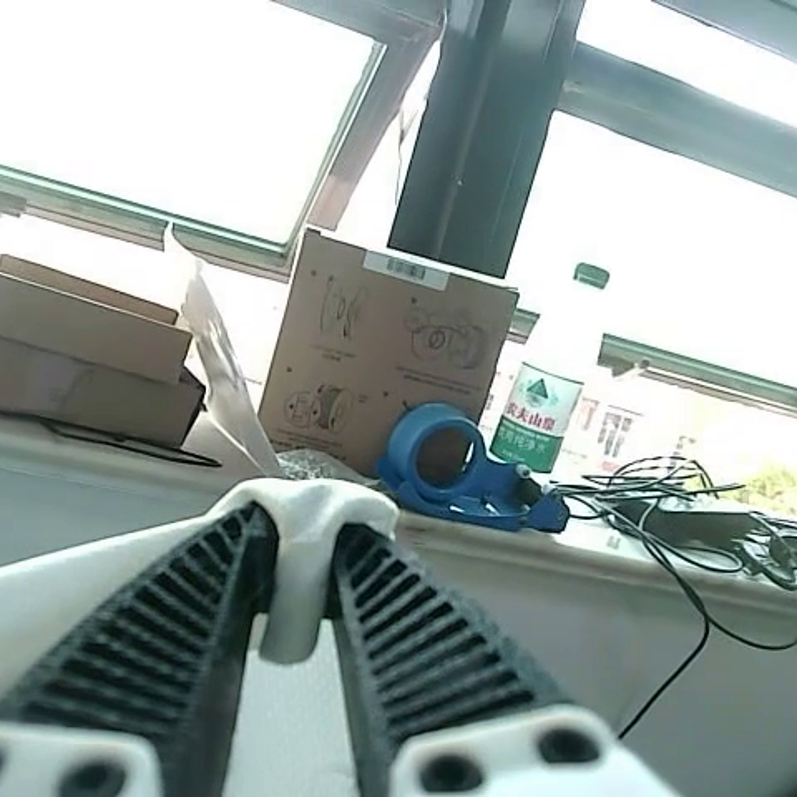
Can u tell how long the bottle is 178 mm.
how wide would u say the bottle is 55 mm.
Measure the straight-line distance from the bottle near (540, 417) to the blue tape dispenser near (465, 474). 89 mm.
How far does the camera sit from the bottle? 642 mm.
Tell me how far into the scene the blue tape dispenser sits, measured from the camera. 610 mm.
